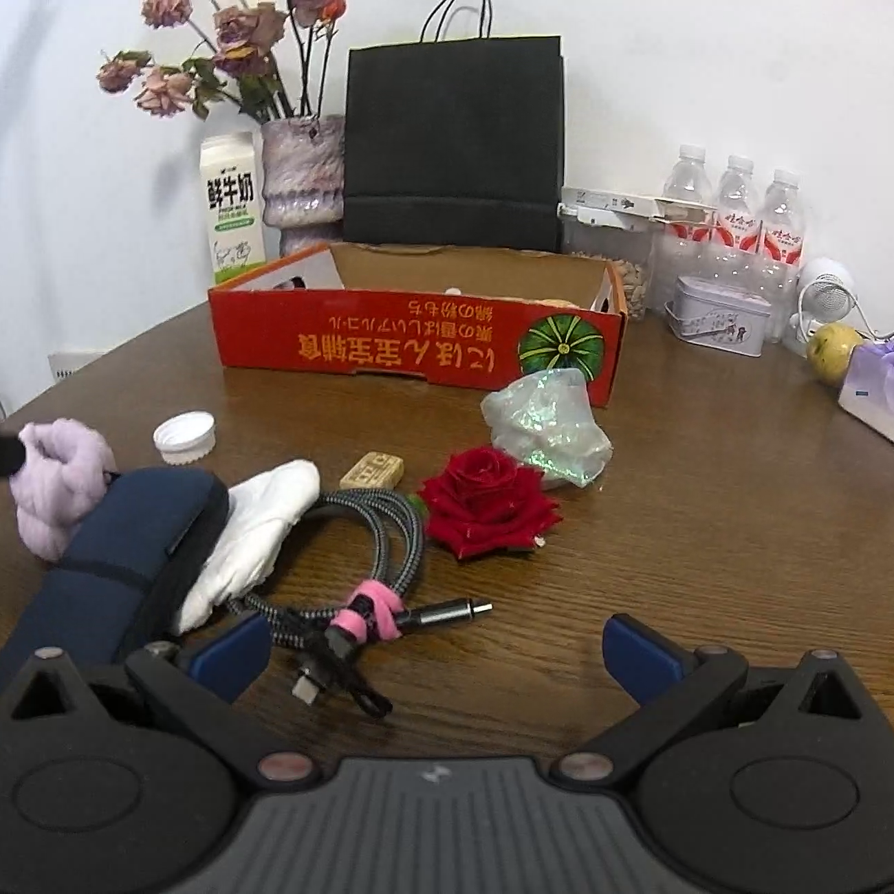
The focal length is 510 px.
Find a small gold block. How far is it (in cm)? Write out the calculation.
Position in the image: (381, 470)
Opposite edges: (349, 470), (403, 470)
Span in the image = 403 - 349 = 54 px
True span ≈ 2.8 cm
Distance from the camera = focal length * true span / span in the image = 510 * 2.8 / 54 = 26.4 cm
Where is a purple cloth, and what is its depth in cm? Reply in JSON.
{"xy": [60, 482], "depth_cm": 19.5}
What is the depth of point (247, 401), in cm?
35.9
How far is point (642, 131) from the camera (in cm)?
47.3
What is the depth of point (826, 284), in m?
0.435
